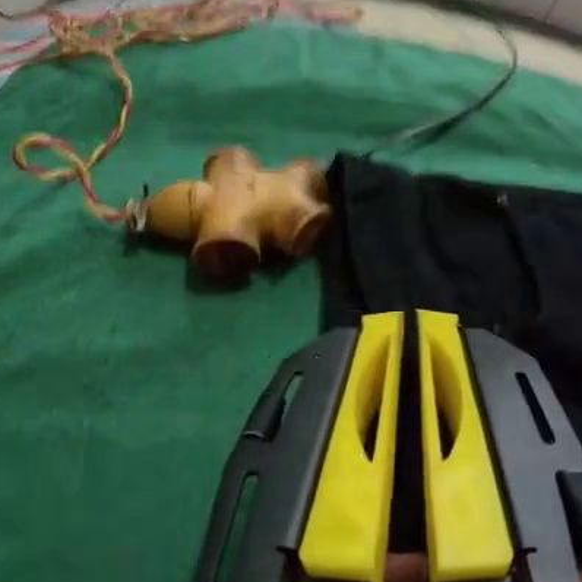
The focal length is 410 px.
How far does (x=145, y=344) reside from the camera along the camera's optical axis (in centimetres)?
18.7

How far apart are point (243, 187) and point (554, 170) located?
0.268m

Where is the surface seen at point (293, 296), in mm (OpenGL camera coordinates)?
(1, -2, -206)

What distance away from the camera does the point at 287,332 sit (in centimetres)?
19.4

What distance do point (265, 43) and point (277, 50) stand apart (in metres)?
0.018

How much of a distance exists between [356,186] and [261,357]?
0.104 meters

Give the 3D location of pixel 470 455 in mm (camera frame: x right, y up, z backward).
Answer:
(34, -32, -70)

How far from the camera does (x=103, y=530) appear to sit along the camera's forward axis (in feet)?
0.461

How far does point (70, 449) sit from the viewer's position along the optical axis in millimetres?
158

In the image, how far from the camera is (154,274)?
209 mm

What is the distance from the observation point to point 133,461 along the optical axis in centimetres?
15.7

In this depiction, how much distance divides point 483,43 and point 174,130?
1.361 ft

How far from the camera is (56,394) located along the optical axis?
17.1cm

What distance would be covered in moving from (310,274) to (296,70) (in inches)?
7.85

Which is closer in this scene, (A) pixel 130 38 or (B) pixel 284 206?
(B) pixel 284 206

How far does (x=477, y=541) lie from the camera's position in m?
0.055

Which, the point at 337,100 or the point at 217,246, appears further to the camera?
the point at 337,100

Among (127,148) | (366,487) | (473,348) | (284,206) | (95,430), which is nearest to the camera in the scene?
(366,487)

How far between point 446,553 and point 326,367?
53 mm

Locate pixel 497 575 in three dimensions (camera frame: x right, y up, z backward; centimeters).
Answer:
(3.1, -4.7, -5.1)

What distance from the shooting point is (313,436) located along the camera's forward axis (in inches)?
3.24

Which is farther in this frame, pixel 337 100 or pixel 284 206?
pixel 337 100

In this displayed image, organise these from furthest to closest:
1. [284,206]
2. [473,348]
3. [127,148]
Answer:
[127,148] → [284,206] → [473,348]
